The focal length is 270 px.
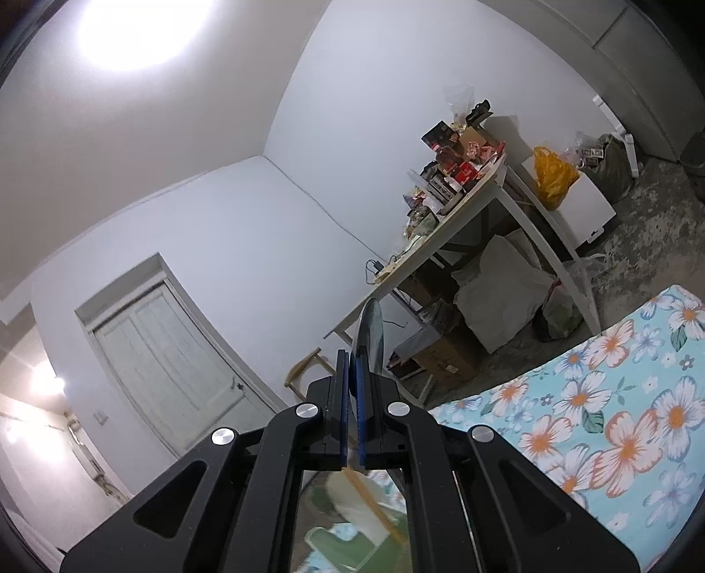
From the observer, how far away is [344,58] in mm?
1700

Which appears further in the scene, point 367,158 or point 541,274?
point 367,158

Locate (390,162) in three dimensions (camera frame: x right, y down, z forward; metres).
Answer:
(0.342, -1.087, 2.082)

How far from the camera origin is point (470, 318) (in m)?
1.289

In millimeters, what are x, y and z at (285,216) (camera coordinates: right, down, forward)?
(-620, -734, 2531)

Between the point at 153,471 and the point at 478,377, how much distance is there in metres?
2.159

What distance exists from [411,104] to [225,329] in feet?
7.110

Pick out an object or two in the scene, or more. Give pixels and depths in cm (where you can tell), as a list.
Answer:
- holder (335, 542)
- white door (167, 352): 167.2 cm

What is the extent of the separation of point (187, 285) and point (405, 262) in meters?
1.628

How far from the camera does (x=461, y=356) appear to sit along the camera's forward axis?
1284 mm

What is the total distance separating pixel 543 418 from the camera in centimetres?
21.2

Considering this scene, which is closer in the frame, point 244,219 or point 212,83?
point 212,83

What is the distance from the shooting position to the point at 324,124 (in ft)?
7.210

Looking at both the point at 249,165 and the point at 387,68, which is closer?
the point at 387,68

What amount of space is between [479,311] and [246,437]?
139.1cm

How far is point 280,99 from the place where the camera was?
226.3 centimetres

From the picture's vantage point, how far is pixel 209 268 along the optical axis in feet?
6.262

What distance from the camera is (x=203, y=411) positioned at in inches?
63.43
